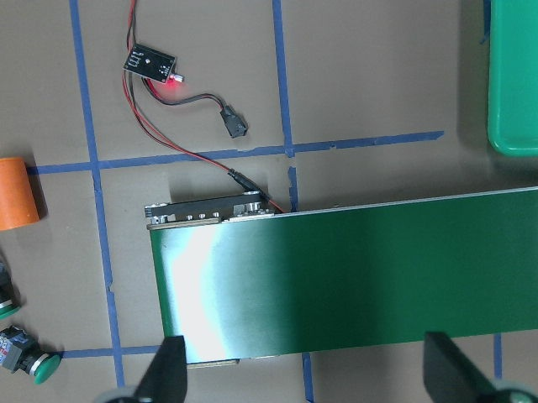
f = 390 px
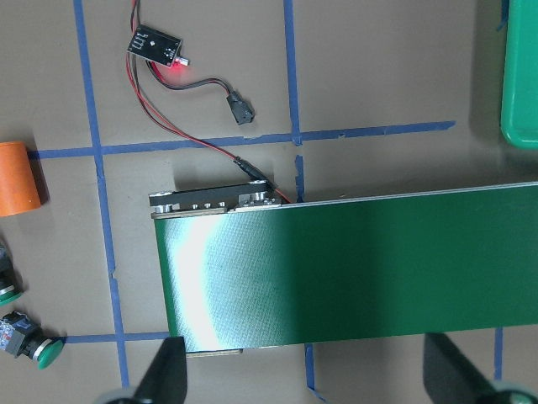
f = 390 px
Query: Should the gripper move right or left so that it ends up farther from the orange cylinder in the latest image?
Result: right
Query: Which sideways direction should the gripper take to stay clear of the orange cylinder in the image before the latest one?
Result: right
